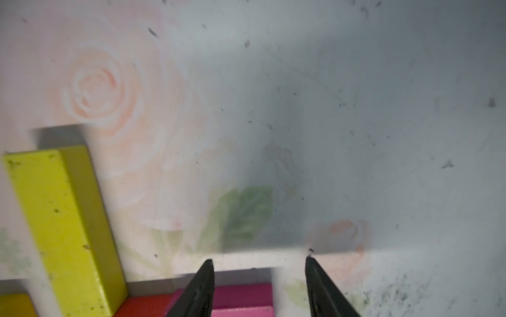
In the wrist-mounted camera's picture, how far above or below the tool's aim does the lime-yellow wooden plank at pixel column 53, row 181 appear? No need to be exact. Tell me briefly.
Nudge it 42 millimeters up.

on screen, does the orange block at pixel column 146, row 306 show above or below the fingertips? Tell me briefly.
In the camera image, the orange block at pixel column 146, row 306 is below the fingertips.

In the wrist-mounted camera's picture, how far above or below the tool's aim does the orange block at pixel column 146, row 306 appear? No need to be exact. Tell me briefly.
Nudge it 30 millimeters down.

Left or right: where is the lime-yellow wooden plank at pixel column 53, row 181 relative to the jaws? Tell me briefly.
That's left.

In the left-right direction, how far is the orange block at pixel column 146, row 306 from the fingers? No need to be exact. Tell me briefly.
64 millimeters to the left, approximately.

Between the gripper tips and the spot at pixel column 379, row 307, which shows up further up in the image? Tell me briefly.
In the image, the gripper tips appear further up.

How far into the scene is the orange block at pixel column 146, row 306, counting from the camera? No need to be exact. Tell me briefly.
Roughly 105 millimeters.

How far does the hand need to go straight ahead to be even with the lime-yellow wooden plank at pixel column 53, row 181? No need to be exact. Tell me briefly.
About 9 millimeters along the axis.

